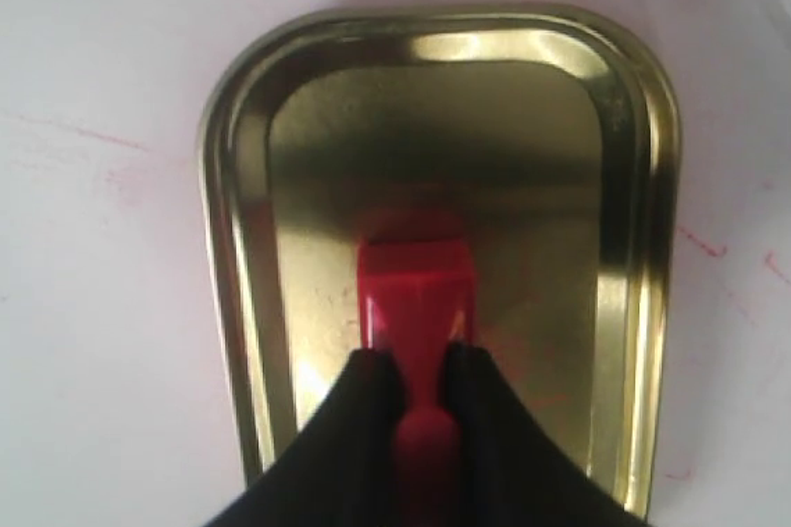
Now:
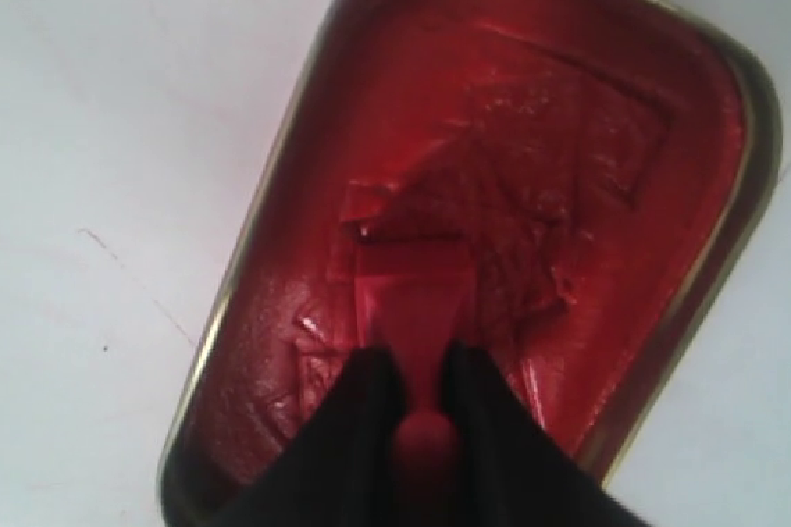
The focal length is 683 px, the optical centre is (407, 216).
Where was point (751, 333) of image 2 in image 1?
out of view
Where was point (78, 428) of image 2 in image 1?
out of view
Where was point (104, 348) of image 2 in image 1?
out of view
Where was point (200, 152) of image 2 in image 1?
out of view
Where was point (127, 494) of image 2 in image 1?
out of view
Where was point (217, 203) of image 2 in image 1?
out of view
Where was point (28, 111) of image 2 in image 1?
out of view
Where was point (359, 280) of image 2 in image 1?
moved
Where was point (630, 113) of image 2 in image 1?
out of view
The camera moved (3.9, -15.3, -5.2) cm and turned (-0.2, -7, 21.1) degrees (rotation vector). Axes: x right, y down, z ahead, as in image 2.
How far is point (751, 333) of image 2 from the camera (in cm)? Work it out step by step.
In image 1: out of view, so can't triangulate
Depth by eye ≈ 15.4 cm
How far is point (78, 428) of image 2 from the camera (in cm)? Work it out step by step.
In image 1: out of view, so can't triangulate
Depth by eye ≈ 15.0 cm
